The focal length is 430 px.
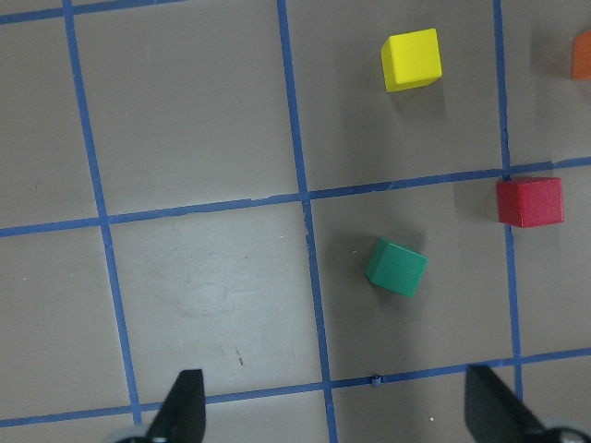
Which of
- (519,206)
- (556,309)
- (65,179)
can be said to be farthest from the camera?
(556,309)

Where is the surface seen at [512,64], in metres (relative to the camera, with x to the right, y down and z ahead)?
(0.247, -0.184, 0.492)

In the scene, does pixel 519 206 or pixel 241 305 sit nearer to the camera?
pixel 519 206

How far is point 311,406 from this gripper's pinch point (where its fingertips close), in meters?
0.413

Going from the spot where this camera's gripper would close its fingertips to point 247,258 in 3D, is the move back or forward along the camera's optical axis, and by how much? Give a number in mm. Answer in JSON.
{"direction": "forward", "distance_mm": 351}

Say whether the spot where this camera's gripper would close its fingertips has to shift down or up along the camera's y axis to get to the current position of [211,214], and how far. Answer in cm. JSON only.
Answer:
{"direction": "up", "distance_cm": 6.8}

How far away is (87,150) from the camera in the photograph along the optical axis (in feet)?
1.617

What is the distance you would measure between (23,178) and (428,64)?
1.538 ft

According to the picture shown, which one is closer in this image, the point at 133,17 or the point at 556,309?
the point at 133,17

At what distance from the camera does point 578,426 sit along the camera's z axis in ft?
1.792

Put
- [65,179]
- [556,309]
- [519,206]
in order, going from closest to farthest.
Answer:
1. [519,206]
2. [65,179]
3. [556,309]

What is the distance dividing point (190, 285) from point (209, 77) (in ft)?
0.798

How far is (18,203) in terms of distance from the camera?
19.60 inches

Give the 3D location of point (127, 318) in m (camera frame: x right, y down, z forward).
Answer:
(-0.205, 0.116, 0.517)

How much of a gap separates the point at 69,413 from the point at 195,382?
1.651 feet

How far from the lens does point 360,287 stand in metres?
0.519

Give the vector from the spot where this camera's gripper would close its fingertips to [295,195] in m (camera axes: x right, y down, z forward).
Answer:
(-0.016, -0.091, 0.343)

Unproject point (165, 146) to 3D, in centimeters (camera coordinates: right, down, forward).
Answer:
(-15.2, -8.9, 49.4)

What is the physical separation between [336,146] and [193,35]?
20.3cm

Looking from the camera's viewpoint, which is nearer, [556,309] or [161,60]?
[161,60]

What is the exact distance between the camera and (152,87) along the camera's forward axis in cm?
48.6

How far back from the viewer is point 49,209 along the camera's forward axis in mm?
500

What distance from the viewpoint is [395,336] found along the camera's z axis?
1.730ft

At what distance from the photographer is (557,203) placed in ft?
1.518

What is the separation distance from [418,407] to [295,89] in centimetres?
41.8

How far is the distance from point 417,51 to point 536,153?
196 mm

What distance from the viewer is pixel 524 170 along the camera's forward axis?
1.665 ft
